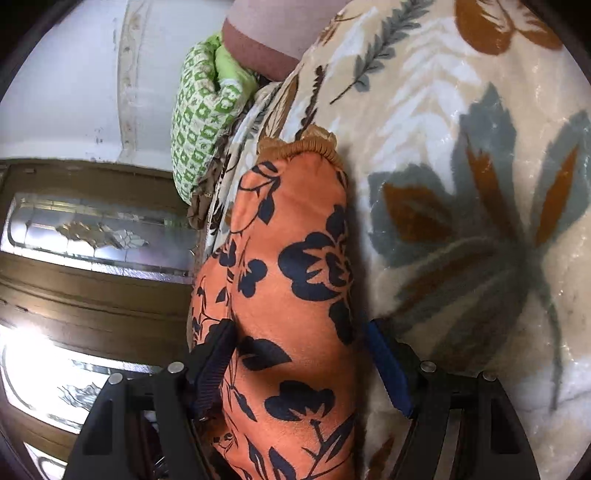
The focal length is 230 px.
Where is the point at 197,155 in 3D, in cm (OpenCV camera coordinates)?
(-27.3, -27.7, 51.7)

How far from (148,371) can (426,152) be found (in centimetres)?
126.9

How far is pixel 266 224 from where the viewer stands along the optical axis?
0.113m

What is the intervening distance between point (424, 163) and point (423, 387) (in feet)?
0.357

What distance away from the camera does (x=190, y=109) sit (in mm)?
406

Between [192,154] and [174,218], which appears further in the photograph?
[174,218]

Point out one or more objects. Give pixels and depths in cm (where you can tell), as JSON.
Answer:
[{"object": "cushion", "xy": [200, 111], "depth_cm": 39.5}, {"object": "gathered elastic waistband", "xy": [307, 148], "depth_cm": 12.2}, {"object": "plush blanket", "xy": [462, 185], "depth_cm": 8.4}, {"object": "white wall", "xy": [74, 74]}]

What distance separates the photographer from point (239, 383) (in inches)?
4.01

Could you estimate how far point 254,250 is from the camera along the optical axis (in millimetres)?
113

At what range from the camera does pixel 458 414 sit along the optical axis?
65 mm

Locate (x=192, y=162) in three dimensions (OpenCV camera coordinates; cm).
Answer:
(-29.8, -27.0, 54.3)

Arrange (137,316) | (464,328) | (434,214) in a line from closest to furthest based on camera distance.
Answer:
(464,328) → (434,214) → (137,316)

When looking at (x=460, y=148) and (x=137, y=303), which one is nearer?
(x=460, y=148)

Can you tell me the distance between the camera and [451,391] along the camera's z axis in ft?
0.181

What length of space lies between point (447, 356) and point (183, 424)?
0.347ft

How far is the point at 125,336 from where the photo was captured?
2.589 feet

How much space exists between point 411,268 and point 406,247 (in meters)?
0.012

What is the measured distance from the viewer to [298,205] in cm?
11.2
